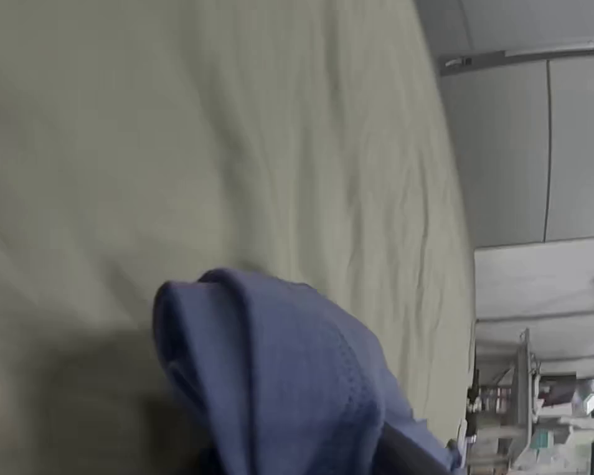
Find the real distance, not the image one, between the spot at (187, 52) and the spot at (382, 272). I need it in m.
The spot at (382, 272) lies at a distance from the spot at (187, 52) of about 0.274 metres.
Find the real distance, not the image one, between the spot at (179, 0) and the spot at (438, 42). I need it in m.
The spot at (438, 42) lies at a distance from the spot at (179, 0) of about 1.399 metres.
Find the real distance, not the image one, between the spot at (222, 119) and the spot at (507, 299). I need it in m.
The spot at (507, 299) lies at a distance from the spot at (222, 119) of about 2.779 metres.
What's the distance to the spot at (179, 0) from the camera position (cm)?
The spot at (179, 0) is at a depth of 14.8 centimetres.
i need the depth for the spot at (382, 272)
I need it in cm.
The spot at (382, 272) is at a depth of 35.3 centimetres.
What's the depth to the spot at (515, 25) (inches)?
From where the picture was taken, the spot at (515, 25) is about 40.9 inches away.
